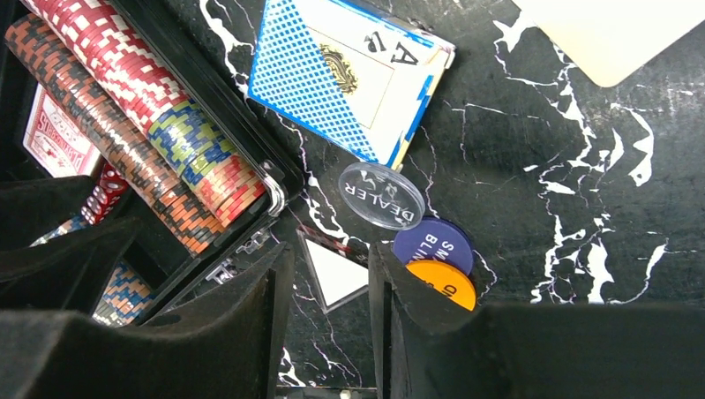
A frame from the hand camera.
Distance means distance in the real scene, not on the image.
The point at (592, 230) and the point at (278, 262) are 0.156 m apart.
The point at (278, 262) has a depth from the camera of 0.121 m.
Looking at the point at (125, 246) and the point at (640, 13), the one further back is the point at (125, 246).
The estimated depth of the point at (362, 265) from the camera is 0.248 m.
